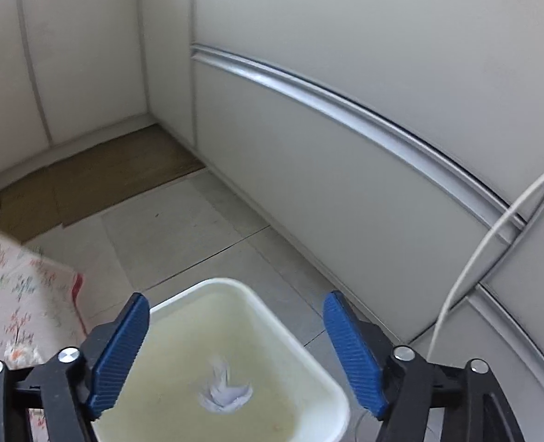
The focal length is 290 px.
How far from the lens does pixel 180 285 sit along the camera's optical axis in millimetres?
590

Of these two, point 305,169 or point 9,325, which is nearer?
point 9,325

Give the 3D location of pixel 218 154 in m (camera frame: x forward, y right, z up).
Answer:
(0.709, -0.135, 0.172)

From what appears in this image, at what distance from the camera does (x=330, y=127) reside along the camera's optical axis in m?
0.41

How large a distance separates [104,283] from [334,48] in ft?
2.11

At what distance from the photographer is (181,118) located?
31.10 inches

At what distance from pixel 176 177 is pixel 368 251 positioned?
629mm

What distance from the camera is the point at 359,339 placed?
0.268 feet

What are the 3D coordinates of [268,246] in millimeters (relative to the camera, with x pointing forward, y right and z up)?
(697, -9, -63)

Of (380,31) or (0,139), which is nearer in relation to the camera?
(380,31)

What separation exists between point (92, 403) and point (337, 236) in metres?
0.47

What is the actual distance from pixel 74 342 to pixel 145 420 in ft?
0.49

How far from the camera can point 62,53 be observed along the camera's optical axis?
605mm

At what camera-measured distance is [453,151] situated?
0.28 metres

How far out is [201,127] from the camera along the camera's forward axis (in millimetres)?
720

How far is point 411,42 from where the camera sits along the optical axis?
0.825ft

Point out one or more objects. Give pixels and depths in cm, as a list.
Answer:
- crumpled white paper (226, 386): 38.1 cm
- white bin (331, 382): 24.2 cm
- tiled floor (187, 233): 69.5 cm
